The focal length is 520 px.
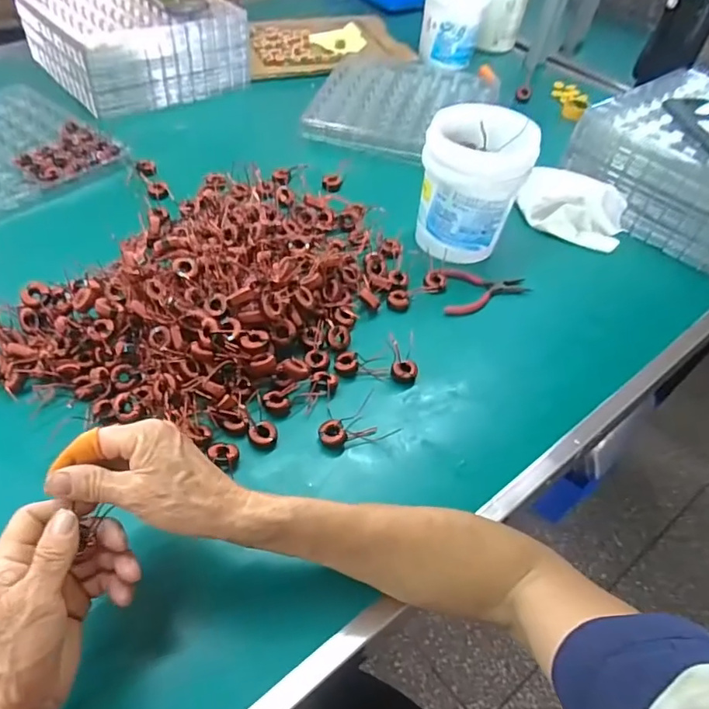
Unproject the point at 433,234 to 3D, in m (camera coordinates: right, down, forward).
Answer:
(0.095, -0.140, 0.702)

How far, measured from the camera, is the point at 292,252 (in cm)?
62.4

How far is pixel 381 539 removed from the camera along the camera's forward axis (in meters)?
0.35

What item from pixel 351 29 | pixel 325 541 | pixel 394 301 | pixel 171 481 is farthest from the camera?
pixel 351 29

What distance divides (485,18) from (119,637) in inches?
48.58

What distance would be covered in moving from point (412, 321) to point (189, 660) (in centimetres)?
41.9

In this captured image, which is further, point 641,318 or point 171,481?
point 641,318

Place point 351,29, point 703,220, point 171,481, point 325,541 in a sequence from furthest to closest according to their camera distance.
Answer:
point 351,29
point 703,220
point 325,541
point 171,481

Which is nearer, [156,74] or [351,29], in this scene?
[156,74]

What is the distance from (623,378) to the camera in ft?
1.96

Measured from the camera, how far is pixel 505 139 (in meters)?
0.69

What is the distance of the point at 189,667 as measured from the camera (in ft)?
1.18

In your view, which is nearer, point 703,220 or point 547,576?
point 547,576

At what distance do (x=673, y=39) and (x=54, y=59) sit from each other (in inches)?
38.65

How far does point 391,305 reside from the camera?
63.3 centimetres

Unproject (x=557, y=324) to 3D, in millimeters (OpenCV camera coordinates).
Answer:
(238, -25, 655)

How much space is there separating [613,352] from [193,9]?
845mm

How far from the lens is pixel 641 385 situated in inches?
22.46

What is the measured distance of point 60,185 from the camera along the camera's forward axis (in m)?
0.74

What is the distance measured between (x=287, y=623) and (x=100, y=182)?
2.120 feet

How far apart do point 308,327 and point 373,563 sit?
28.5 cm

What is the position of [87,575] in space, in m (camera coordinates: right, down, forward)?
(-0.182, 0.150, 0.316)

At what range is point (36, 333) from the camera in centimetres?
52.1
